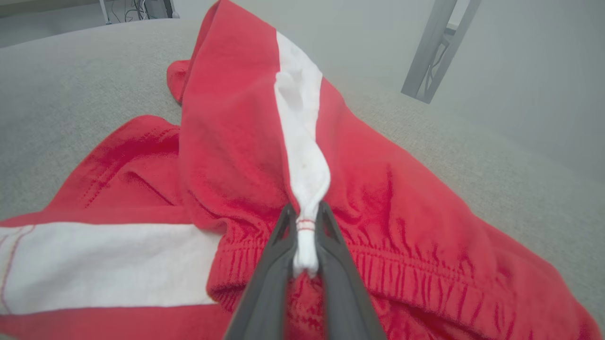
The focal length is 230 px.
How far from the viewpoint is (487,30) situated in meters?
0.417

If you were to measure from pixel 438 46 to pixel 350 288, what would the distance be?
0.593m

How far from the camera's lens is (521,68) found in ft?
1.352

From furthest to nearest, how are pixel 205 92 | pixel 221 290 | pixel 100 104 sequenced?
pixel 100 104, pixel 205 92, pixel 221 290

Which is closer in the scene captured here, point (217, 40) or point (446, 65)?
point (217, 40)

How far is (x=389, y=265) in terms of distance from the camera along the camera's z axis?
10.0 cm

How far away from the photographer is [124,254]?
10.5cm

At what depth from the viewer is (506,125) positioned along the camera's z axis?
0.469 m

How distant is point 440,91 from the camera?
51.9cm

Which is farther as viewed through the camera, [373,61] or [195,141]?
[373,61]

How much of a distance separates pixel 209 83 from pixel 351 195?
0.109 meters

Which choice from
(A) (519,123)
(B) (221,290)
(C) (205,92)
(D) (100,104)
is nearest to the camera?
(B) (221,290)

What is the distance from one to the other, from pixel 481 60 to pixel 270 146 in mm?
540

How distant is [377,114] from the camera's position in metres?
0.228

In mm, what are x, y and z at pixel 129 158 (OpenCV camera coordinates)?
(-107, -18, 144)

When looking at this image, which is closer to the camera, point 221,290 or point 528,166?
point 221,290

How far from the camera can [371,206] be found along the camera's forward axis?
4.79 inches

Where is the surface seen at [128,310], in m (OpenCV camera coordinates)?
(-0.073, 0.051, 0.095)

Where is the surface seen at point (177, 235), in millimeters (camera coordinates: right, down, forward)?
(-60, 23, 111)

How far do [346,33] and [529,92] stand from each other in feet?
1.335

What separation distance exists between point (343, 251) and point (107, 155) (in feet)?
0.499

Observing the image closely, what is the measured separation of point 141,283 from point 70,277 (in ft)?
0.098

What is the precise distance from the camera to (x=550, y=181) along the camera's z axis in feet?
0.538
